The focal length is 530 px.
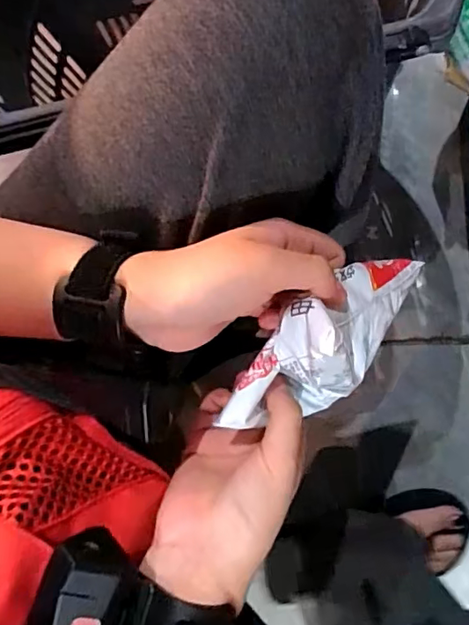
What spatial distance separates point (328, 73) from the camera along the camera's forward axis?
0.230 metres

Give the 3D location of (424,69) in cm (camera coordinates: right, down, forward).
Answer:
(30.1, -38.5, 76.4)

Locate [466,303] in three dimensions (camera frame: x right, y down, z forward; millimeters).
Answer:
(328, -14, 707)

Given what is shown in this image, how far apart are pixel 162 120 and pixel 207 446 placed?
0.621ft

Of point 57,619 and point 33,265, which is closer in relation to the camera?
point 57,619

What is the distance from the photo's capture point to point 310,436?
0.713 meters

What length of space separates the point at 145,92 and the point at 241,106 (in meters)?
0.047

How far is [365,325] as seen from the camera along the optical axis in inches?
11.50

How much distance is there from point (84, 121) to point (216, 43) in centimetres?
8.1

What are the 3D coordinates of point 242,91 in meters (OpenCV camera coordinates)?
(0.004, -0.100, 0.230)

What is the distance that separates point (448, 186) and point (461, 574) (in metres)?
0.505

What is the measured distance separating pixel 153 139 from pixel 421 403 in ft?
1.880

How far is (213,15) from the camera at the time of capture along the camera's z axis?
0.725ft

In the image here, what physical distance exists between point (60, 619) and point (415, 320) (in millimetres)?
572

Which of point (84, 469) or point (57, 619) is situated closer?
point (57, 619)

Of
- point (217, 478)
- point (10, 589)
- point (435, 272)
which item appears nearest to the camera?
point (10, 589)

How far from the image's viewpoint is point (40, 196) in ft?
0.969

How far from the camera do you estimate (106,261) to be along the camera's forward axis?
0.258 m

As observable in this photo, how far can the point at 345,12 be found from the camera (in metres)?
0.218

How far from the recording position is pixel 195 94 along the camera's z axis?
9.24 inches

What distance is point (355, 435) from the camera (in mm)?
704

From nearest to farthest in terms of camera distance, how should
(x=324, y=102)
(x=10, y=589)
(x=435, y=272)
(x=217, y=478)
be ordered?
(x=324, y=102) → (x=10, y=589) → (x=217, y=478) → (x=435, y=272)

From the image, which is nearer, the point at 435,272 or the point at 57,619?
the point at 57,619
